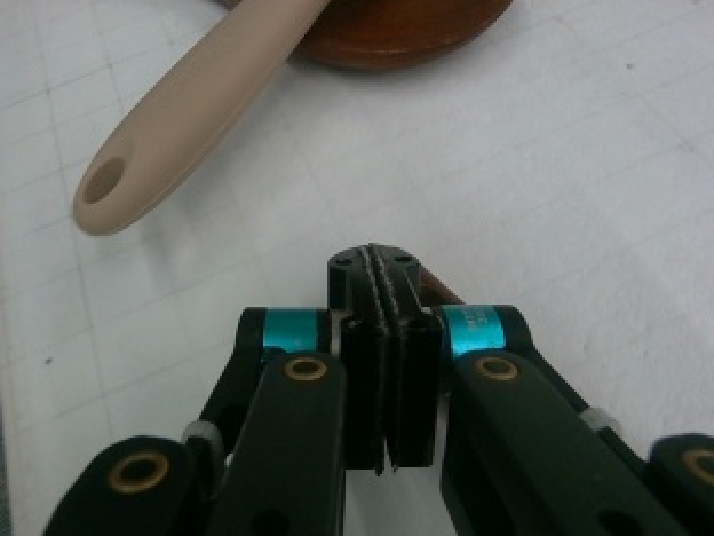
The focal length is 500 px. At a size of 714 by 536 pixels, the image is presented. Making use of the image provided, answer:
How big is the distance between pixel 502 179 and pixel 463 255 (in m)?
0.026

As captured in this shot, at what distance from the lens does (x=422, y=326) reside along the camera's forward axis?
0.079 m

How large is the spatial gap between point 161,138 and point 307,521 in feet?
0.317

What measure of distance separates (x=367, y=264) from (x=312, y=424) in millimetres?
44

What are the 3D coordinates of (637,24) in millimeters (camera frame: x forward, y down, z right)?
(161, -76, 87)

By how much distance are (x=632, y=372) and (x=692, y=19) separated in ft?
0.384

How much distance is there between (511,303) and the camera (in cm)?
12.4

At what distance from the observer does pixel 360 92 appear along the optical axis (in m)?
0.158

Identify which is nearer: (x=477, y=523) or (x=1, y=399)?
(x=477, y=523)

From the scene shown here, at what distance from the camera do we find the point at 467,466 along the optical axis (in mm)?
70

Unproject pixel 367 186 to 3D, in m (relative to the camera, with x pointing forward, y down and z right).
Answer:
(0.142, -0.023, 0.003)

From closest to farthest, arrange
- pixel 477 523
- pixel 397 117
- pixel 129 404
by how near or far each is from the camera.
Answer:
pixel 477 523
pixel 129 404
pixel 397 117

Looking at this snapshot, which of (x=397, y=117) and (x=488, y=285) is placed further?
(x=397, y=117)

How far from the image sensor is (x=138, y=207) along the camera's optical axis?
0.112 metres

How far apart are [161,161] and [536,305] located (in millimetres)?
95

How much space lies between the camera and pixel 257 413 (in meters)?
0.060

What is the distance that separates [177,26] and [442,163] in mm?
115

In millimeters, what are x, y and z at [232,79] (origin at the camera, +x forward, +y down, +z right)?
(124, -48, -32)

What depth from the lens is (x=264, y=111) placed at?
0.157m

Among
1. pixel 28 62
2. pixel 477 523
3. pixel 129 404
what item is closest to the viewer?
pixel 477 523

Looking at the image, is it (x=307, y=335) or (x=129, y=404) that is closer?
(x=307, y=335)

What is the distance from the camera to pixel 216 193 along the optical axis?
0.145 m

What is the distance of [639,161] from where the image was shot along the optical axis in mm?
139
